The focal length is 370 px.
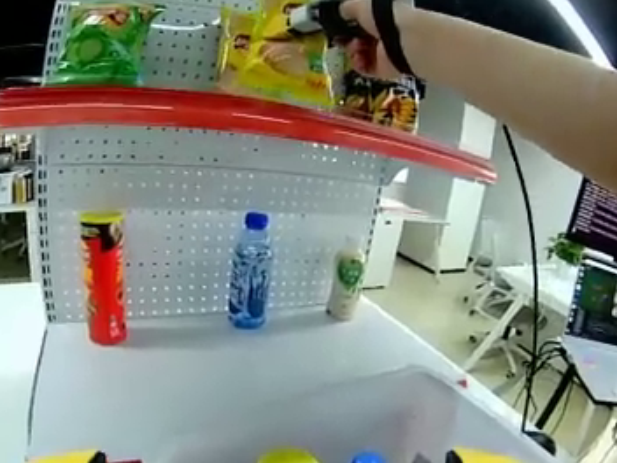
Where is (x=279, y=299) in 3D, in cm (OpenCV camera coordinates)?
(-6.1, 14.4, 78.0)

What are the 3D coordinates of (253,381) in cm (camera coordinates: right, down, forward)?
(-8.0, 21.9, 50.7)

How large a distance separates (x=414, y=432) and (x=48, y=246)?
680 millimetres

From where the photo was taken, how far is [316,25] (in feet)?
1.23

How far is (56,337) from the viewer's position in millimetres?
496

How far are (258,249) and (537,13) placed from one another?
3779mm

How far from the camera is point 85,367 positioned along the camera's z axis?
1.454 ft

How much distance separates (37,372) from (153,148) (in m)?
0.41

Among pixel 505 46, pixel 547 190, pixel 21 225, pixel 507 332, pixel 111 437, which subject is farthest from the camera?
pixel 547 190

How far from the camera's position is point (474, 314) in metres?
3.34

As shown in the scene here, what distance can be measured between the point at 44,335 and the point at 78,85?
1.465 ft

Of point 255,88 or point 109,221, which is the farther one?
point 109,221

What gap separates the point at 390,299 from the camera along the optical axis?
3.44m

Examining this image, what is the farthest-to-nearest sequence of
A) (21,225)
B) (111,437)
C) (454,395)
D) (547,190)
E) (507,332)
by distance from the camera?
(547,190), (21,225), (507,332), (454,395), (111,437)

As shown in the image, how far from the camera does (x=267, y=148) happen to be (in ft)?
2.25

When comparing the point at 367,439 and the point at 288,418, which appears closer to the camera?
the point at 288,418

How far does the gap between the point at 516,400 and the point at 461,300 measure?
69.44 inches

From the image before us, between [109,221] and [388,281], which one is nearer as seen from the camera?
[109,221]

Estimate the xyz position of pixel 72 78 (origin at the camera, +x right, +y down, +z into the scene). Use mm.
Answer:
(-231, -165, 296)

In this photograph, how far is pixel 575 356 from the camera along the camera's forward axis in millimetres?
713

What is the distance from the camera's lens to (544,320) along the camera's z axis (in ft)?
7.14

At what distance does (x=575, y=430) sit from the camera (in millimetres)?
1711

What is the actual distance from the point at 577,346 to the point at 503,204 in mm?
4599
